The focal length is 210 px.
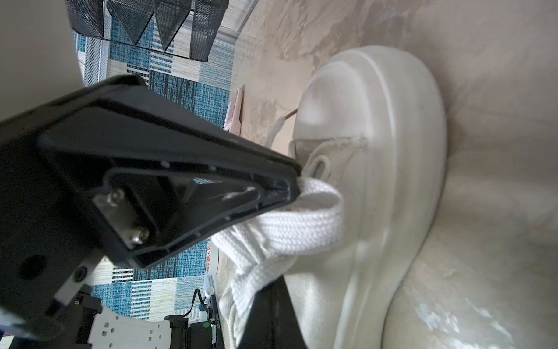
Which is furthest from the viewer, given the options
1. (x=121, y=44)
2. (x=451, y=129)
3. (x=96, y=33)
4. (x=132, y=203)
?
(x=121, y=44)

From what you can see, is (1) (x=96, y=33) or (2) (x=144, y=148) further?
(1) (x=96, y=33)

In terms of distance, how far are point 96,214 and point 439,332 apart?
0.508 ft

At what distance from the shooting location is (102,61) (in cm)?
56.7

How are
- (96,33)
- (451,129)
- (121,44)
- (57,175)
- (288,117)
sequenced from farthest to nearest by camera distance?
(121,44), (96,33), (288,117), (451,129), (57,175)

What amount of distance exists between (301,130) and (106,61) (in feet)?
2.41

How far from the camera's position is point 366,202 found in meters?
0.09

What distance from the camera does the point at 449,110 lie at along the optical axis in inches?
4.07

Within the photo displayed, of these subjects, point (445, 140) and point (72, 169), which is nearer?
point (72, 169)

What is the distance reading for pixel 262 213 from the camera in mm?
85

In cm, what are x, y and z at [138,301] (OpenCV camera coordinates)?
(-51.0, 43.1, 73.4)

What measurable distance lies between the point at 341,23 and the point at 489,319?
20.3 cm

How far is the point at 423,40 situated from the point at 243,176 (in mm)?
124

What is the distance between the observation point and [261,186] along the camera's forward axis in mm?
79

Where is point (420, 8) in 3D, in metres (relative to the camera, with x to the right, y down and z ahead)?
(0.081, -0.089, 0.119)

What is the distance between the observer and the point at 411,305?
11.4 centimetres

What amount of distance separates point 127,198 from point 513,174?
0.494 ft

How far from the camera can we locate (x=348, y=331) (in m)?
0.10

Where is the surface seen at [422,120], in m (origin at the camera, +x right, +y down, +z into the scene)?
(0.064, -0.023, 0.094)

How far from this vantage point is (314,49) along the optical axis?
218 millimetres

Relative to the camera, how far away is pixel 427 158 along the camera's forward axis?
95 mm

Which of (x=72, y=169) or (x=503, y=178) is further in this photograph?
(x=503, y=178)

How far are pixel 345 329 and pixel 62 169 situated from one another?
12.8 centimetres
